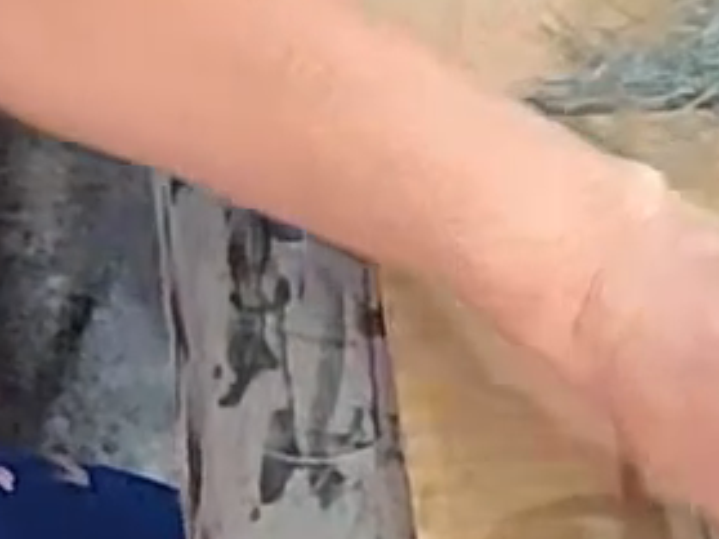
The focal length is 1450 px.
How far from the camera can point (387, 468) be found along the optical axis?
357mm

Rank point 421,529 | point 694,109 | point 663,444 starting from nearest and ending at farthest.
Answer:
point 663,444 → point 421,529 → point 694,109

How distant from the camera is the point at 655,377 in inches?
11.90

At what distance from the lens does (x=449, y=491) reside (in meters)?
0.346

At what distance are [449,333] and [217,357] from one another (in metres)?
0.059

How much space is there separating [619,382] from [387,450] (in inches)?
2.85

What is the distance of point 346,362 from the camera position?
1.189ft

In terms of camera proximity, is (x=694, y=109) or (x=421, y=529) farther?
(x=694, y=109)

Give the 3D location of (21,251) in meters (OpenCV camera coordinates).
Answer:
(-0.296, -0.016, 1.290)

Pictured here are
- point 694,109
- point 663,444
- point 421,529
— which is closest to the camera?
point 663,444

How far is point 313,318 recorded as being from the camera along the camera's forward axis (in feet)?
1.216

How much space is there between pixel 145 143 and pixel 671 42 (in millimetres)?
154

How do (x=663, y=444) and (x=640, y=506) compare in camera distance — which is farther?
(x=640, y=506)

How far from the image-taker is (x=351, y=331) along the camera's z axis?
36.9 cm

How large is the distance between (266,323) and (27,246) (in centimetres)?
96.0

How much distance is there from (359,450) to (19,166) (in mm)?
1017

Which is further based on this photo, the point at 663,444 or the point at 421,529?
the point at 421,529

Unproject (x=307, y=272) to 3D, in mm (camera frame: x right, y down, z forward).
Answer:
(-13, 1, 379)

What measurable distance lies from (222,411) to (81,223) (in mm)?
957

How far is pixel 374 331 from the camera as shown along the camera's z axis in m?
0.372

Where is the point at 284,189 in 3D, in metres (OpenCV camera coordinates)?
(-0.017, -0.018, 0.329)

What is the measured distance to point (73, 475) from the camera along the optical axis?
0.474m

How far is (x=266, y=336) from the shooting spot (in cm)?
36.8
